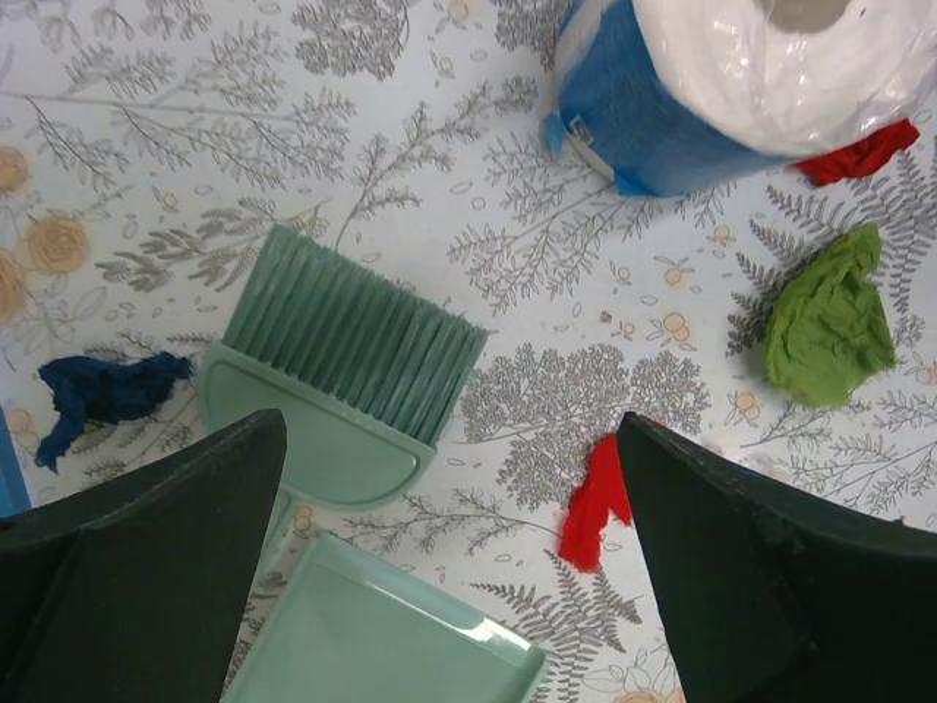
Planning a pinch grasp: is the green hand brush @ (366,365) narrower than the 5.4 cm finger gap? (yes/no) no
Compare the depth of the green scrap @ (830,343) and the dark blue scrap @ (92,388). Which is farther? the green scrap
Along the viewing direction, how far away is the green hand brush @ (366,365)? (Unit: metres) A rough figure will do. 0.29 m
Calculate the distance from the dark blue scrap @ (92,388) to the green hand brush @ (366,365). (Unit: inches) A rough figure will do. 5 in
